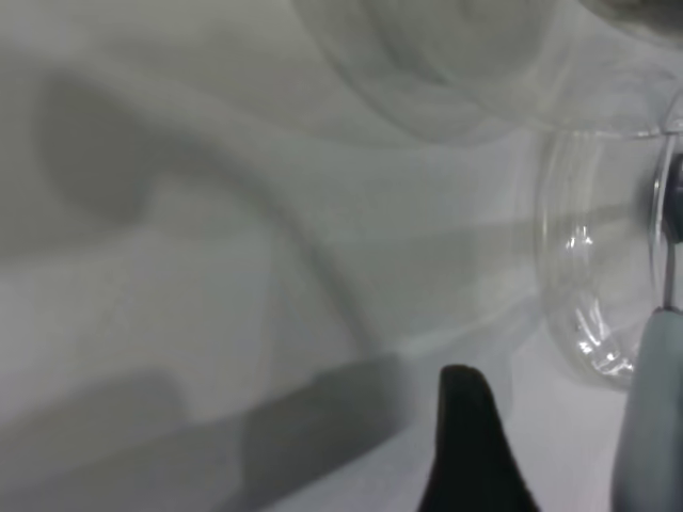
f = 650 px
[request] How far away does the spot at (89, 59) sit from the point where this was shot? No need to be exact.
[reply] The spot at (89, 59) appears at a camera distance of 9 cm.
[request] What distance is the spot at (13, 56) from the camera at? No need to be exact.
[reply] In this image, the depth of the spot at (13, 56) is roughly 9 cm.
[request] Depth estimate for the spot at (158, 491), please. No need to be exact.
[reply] The distance from the camera to the spot at (158, 491) is 10 cm.
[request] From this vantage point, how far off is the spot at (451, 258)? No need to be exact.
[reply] The camera's distance to the spot at (451, 258) comes out to 15 cm.
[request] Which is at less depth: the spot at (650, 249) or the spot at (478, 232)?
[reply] Depth-wise, of the spot at (650, 249) and the spot at (478, 232), the nearer is the spot at (478, 232).
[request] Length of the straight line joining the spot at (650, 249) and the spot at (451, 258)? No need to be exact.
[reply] Taking depth into account, the spot at (650, 249) and the spot at (451, 258) are 9 cm apart.
